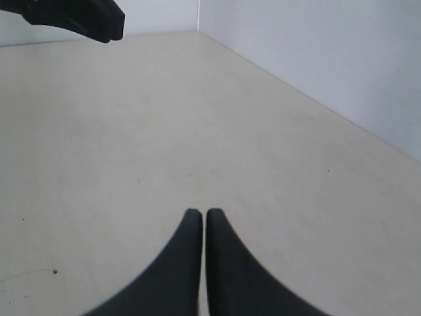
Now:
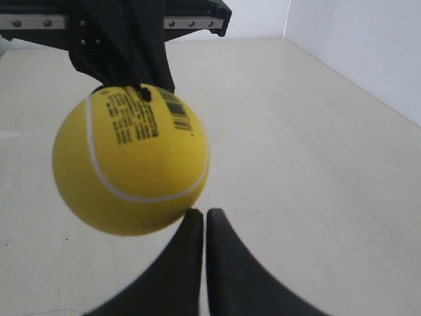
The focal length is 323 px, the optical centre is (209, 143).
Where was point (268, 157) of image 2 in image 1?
[195, 132]
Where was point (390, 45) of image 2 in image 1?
[283, 34]
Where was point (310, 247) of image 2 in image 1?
[233, 194]
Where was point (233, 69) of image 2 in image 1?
[155, 62]
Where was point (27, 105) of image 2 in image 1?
out of view
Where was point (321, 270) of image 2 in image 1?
[243, 208]
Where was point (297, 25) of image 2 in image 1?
[209, 19]
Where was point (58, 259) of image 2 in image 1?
[19, 235]
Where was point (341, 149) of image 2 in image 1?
[253, 121]
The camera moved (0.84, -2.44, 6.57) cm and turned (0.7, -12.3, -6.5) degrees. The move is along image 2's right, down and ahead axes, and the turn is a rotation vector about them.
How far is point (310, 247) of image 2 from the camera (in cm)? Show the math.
In image 1: (233, 194)
Lens distortion: small
Without the rotation = (233, 194) rotated by (-0.7, 12.3, 6.5) degrees = (298, 207)
Parallax in y = 207 - 247 = -40 px
Pixels from centre = 207 - 143 = 64 px
Depth = (focal length * move down - pixels from centre * move ahead) / parallax = (323 * (-2.44) - 64 * 6.57) / (-40) = (-788.12 - 420.48) / (-40) = -1208.6 / (-40) = 30.2 cm
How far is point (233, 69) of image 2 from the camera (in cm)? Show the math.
In image 1: (155, 62)
Lens distortion: small
Without the rotation = (155, 62) rotated by (-0.7, 12.3, 6.5) degrees = (234, 65)
Parallax in y = 65 - 69 = -4 px, too small to triangulate
Estimated depth: about 70.0 cm
